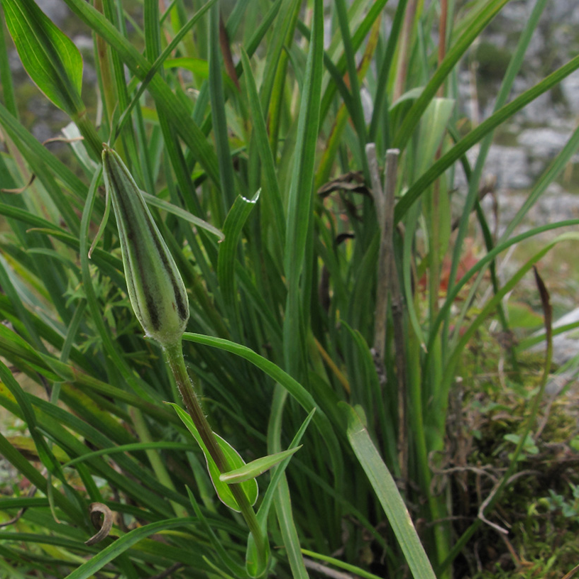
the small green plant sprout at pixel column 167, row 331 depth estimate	14.2 centimetres
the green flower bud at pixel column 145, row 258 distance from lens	13.6 centimetres
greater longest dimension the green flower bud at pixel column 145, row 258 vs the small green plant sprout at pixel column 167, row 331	the small green plant sprout
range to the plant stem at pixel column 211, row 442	15.7 centimetres
